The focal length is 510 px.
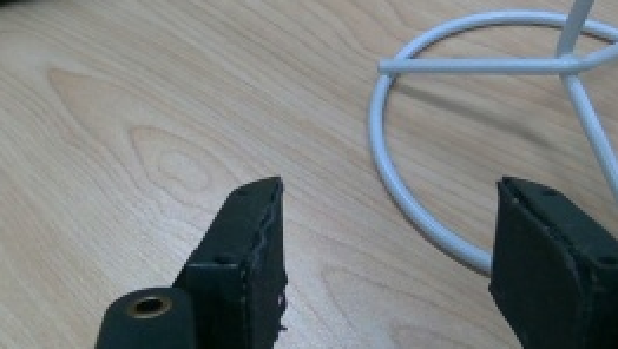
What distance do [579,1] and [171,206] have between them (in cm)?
15.1

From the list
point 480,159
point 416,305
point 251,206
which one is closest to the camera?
point 251,206

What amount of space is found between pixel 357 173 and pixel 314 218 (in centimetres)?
2.4

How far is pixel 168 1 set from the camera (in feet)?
0.841

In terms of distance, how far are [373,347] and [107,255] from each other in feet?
0.302

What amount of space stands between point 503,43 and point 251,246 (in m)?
0.185

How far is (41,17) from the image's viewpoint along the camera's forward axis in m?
0.256

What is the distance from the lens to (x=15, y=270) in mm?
173

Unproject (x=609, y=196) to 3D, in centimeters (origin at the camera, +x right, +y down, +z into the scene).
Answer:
(10.4, 0.8, 17.0)

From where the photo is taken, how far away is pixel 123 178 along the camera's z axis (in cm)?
19.2

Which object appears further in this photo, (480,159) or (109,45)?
(109,45)

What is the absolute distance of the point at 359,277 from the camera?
160 millimetres

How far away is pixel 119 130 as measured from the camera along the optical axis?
8.13 inches

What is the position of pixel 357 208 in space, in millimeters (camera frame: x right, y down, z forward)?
(17, 12, 176)

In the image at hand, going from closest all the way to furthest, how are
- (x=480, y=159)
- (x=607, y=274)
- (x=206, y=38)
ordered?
1. (x=607, y=274)
2. (x=480, y=159)
3. (x=206, y=38)

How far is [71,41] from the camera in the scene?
0.243 m

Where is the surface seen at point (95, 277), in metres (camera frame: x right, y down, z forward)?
(-0.068, 0.033, 0.169)

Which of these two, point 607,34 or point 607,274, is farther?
point 607,34

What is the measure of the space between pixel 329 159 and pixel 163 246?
0.213 ft

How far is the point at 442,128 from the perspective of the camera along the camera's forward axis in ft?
0.638

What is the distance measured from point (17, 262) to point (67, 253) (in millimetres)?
16

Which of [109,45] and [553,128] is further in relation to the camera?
[109,45]

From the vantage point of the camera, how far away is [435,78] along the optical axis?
0.210 meters
